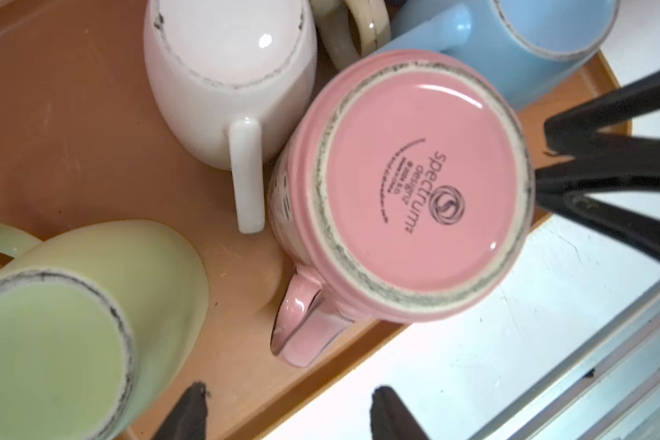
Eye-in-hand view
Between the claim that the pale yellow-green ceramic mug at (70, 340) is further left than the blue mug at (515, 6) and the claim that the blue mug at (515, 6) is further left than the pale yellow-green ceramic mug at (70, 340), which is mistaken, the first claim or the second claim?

the second claim

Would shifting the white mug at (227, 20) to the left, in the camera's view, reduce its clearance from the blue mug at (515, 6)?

no

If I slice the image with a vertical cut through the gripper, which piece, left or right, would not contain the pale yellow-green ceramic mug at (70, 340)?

right

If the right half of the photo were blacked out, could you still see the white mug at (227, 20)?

yes

